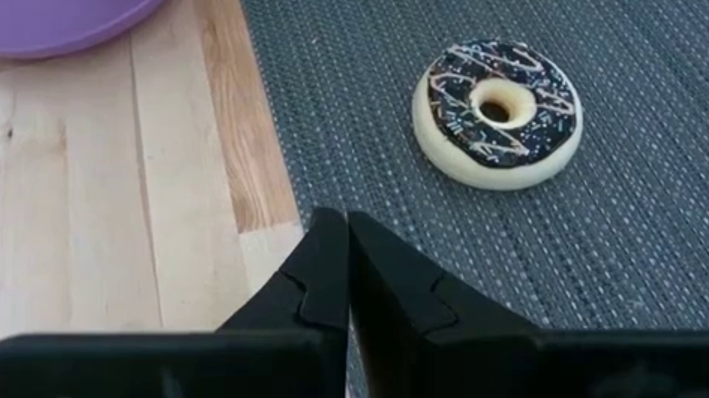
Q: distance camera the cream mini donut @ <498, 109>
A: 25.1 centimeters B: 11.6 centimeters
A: A
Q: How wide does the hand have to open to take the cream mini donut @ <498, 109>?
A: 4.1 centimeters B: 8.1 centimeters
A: B
